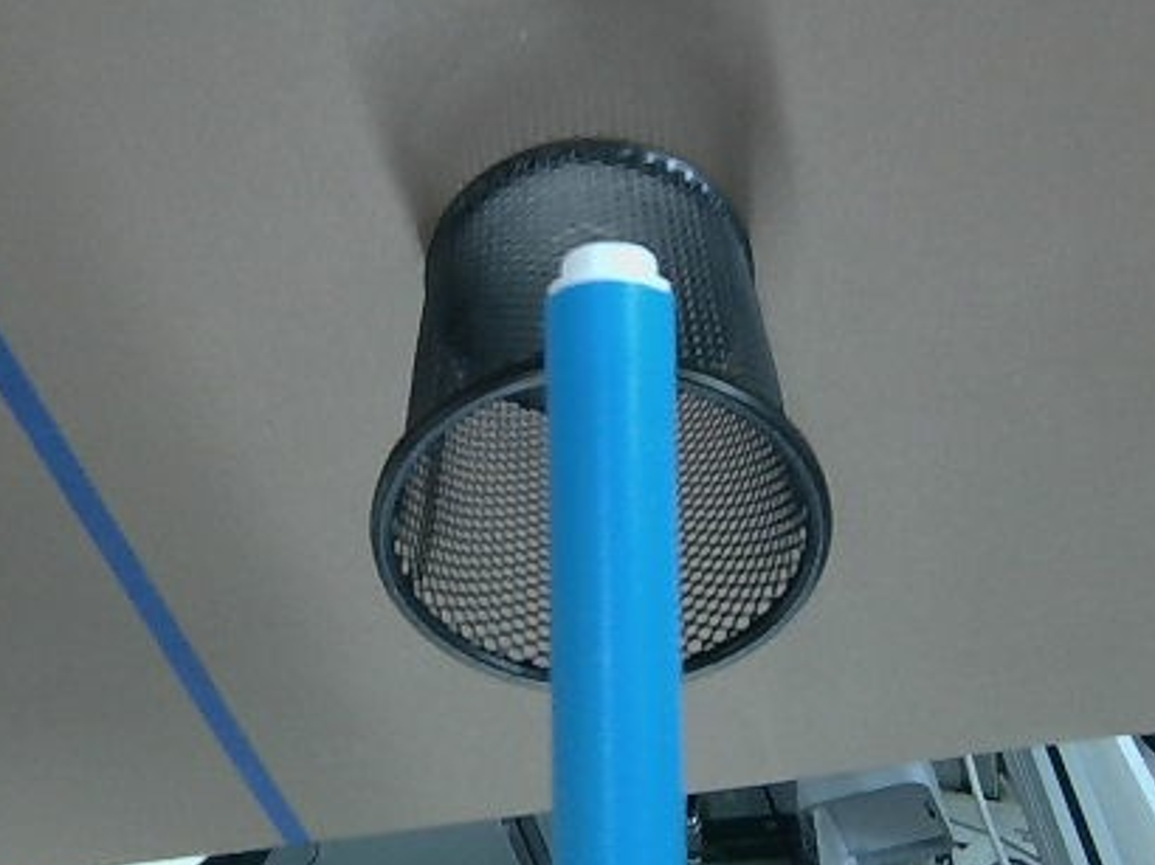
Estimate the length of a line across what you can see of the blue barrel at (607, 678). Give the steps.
Actual size ≈ 1.4 cm
Endpoints: (553, 679), (680, 678)
Apparent size = √((680 − 553)² + (679 − 678)²) = 127 px
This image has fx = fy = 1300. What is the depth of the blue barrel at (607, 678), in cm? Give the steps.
Depth = focal length × actual size / apparent size = 1300 × 1.4 / 127 = 14.3 cm
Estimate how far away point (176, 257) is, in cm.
33.6
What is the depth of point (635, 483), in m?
0.144
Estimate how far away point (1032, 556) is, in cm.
39.8
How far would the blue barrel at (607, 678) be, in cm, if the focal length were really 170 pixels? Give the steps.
Depth = focal length × actual size / apparent size = 170 × 1.4 / 127 = 1.9 cm
